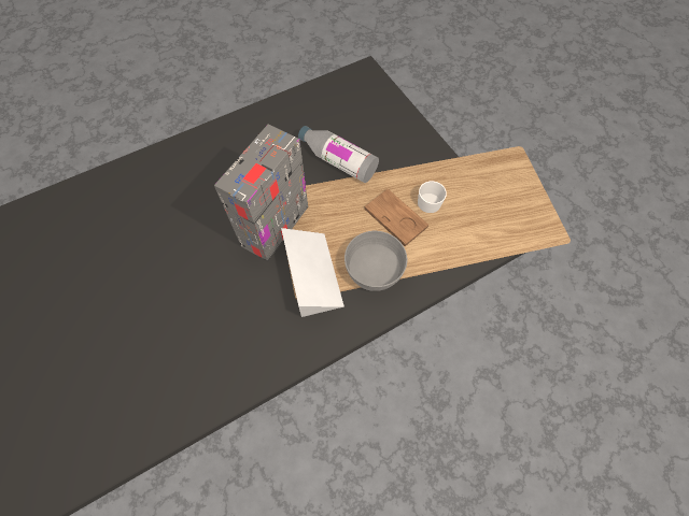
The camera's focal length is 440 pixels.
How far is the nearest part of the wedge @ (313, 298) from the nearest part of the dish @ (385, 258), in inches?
roughly 1.0 inches

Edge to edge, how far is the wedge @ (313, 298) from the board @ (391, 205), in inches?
roughly 3.8 inches

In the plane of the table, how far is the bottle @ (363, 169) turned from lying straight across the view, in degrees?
roughly 35°

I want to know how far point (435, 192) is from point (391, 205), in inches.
roughly 3.7 inches

